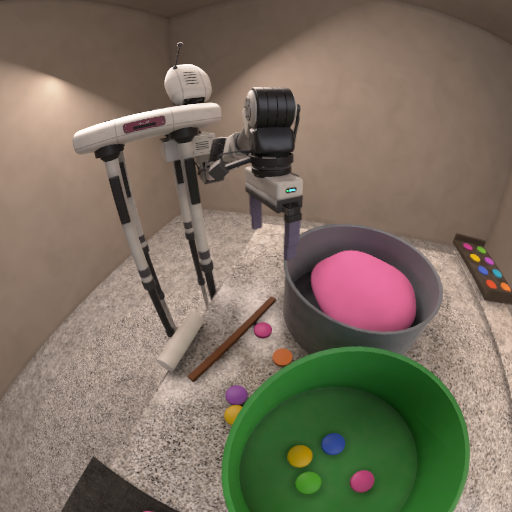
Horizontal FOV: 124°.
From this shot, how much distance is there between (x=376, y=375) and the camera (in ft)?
1.70

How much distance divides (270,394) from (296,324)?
0.909ft

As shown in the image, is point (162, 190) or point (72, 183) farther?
point (162, 190)

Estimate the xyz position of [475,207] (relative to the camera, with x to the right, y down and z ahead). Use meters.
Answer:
(2.788, -0.616, 2.042)

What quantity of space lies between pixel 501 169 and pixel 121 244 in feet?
15.28

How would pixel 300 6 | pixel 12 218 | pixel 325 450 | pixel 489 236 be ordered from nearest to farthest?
pixel 325 450 < pixel 12 218 < pixel 300 6 < pixel 489 236

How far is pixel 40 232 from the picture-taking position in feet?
4.47

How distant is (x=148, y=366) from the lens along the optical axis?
139.6cm

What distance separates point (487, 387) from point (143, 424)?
3.865 feet

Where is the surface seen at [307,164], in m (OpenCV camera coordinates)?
(0.604, -1.074, 2.592)

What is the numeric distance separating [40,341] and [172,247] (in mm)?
1773

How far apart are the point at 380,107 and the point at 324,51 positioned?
84.7 centimetres

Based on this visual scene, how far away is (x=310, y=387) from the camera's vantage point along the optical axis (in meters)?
0.60

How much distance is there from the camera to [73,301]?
177.1 centimetres

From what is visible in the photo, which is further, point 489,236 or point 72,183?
point 489,236

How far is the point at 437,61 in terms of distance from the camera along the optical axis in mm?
1343

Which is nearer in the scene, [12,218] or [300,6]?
[12,218]

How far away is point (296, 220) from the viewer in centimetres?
34.3

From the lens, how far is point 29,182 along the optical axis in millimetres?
1169

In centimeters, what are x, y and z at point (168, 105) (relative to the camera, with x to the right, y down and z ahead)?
(-114.3, -196.7, 251.3)

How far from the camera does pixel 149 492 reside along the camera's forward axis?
34.5cm

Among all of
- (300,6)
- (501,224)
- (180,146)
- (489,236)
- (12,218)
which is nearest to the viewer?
(180,146)

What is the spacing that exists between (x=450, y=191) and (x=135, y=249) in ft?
10.41
